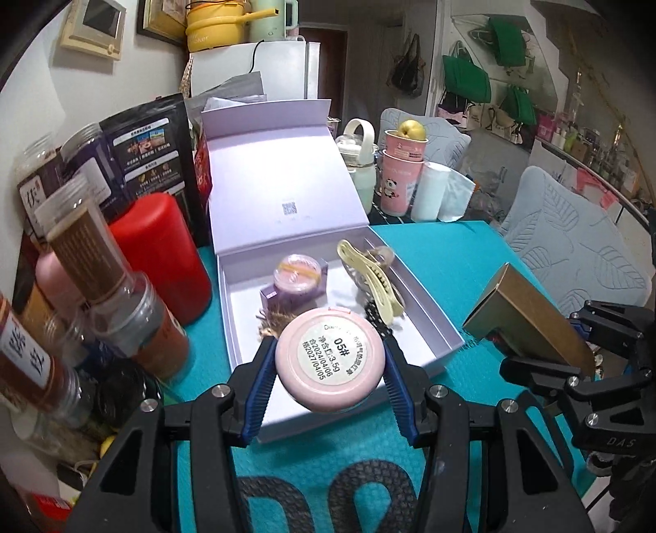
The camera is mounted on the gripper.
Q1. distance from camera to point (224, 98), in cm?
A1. 43.8 centimeters

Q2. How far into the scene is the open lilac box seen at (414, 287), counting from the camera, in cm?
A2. 29.5 centimeters

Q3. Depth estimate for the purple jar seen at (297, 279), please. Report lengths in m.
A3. 0.271 meters

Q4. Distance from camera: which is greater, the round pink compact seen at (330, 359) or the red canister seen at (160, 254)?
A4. The red canister

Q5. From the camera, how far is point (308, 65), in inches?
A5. 28.6 inches

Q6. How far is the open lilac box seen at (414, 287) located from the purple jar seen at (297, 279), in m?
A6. 0.141 meters

